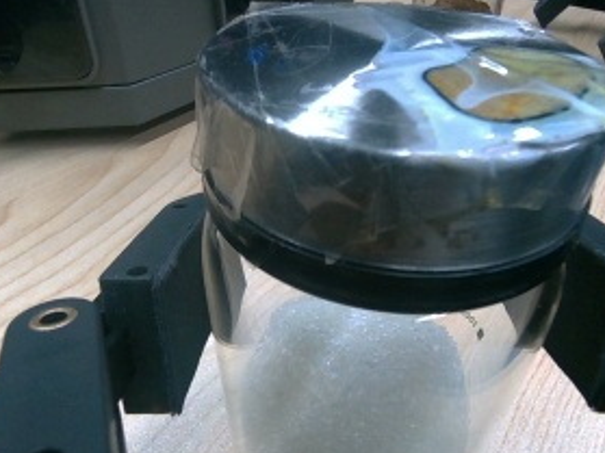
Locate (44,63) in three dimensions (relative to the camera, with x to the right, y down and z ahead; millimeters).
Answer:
(-124, -78, 231)

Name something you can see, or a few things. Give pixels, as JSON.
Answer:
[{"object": "glass jar", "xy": [389, 276]}]

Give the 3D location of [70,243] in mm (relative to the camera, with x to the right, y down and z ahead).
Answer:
(-95, 7, 197)

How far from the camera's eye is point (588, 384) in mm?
79

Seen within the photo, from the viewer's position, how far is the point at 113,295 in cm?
7.4

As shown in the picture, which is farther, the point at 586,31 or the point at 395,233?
the point at 586,31

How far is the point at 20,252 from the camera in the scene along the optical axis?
19.3cm

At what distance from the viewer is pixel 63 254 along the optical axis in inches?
7.55

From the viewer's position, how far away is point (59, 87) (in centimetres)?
24.3

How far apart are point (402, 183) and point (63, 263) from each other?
0.17 metres

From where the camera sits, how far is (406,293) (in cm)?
6.1

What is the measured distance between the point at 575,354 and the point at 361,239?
53 mm

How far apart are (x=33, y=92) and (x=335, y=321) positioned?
238 mm

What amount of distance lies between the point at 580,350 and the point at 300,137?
2.57 inches

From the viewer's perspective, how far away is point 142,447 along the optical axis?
125 millimetres

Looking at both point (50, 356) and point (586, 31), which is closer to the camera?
point (50, 356)

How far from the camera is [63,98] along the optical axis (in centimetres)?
24.4

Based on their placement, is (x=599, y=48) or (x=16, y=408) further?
(x=599, y=48)
